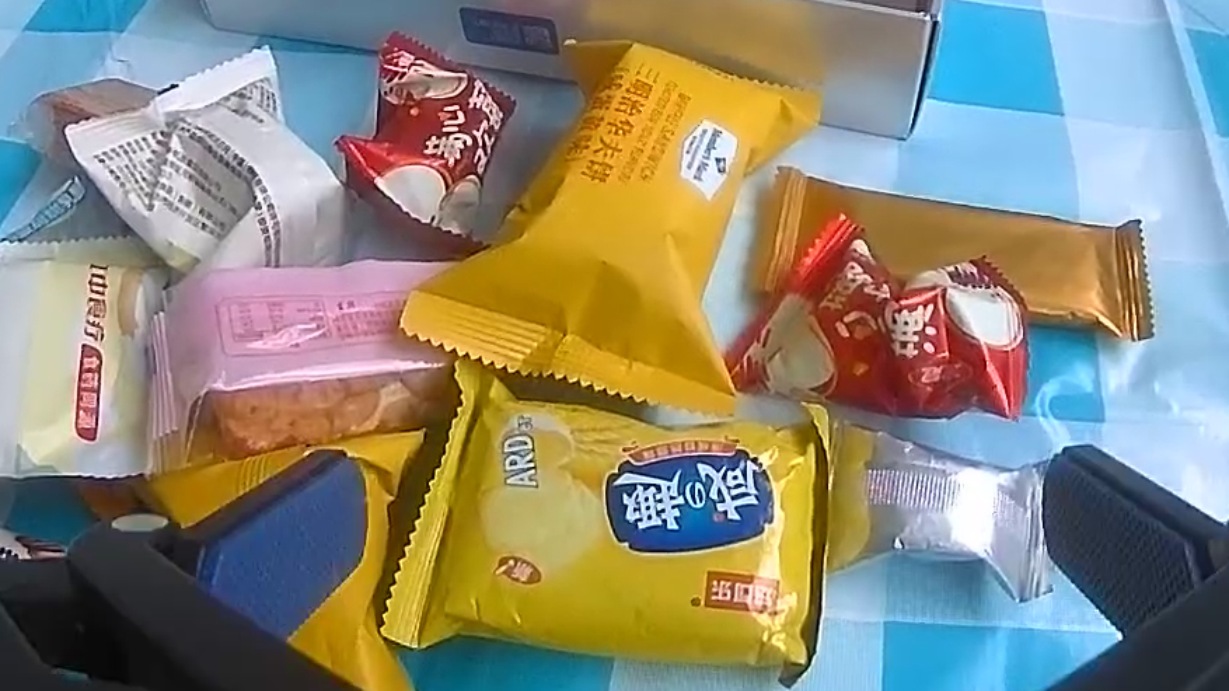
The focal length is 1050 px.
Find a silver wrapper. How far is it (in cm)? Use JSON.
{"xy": [957, 510], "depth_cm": 21.4}
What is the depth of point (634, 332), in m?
0.226
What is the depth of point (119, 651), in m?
0.073
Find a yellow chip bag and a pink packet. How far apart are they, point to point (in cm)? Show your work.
Yellow chip bag: at (628, 538), depth ≈ 20.1 cm
Pink packet: at (292, 342), depth ≈ 21.4 cm
Difference across the image ≈ 8.3 cm
Depth difference = 21.4 − 20.1 = 1.3 cm
Distance = √(difference across the image² + depth difference²) = √(8.3² + 1.3²) = 8.4 cm
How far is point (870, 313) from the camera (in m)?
0.229
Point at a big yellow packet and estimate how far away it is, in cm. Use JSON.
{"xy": [617, 243], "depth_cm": 22.4}
